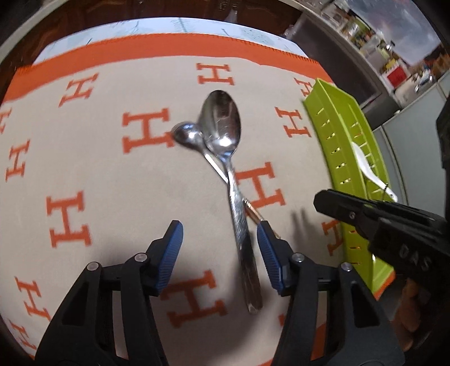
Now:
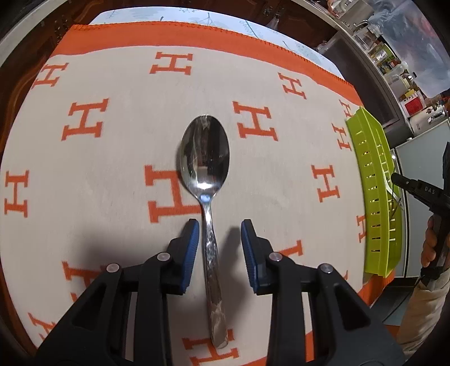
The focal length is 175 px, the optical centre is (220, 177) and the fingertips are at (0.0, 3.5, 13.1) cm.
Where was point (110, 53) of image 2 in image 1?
[39, 92]
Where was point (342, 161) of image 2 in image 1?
[290, 153]
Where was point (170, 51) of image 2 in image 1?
[80, 77]
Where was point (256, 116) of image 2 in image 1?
[148, 123]
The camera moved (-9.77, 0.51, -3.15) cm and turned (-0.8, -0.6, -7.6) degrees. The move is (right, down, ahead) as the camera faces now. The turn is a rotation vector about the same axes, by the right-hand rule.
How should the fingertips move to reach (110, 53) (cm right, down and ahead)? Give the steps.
Match in image 1: (39, 92)
Lens distortion: too large to triangulate
Depth by eye: about 14.7 cm
Right of the camera: about -14.1 cm
Down from the camera: about -15.9 cm
Offset = (right, down, depth) - fingertips = (-14.1, -15.9, 14.7) - (0.0, 3.5, 13.1) = (-14.1, -19.4, 1.6) cm
If I closed now, would that point be between the fingertips? no
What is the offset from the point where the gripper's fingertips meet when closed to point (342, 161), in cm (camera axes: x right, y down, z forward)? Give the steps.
Match in image 1: (290, 153)
Lens distortion: too large to triangulate
Depth by eye: about 21.6 cm
Right of the camera: about 18.3 cm
Down from the camera: about -2.4 cm
Offset = (right, down, depth) - fingertips = (18.3, -2.4, 21.6) - (0.0, 3.5, 13.1) = (18.3, -5.9, 8.5) cm
If I closed now, would that point be between the fingertips? no
